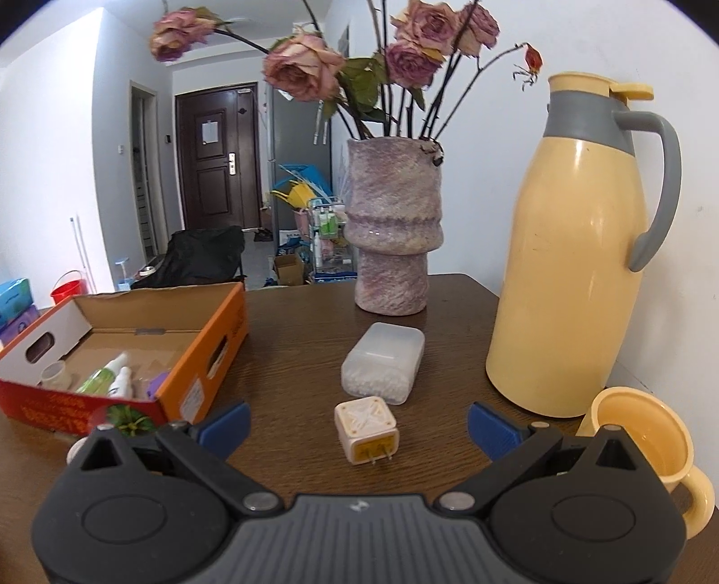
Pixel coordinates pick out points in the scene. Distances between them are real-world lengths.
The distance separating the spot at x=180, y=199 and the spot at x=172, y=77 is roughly 186 cm.
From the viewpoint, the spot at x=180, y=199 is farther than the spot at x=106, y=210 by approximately 188 cm.
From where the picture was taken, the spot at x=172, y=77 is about 308 cm away.
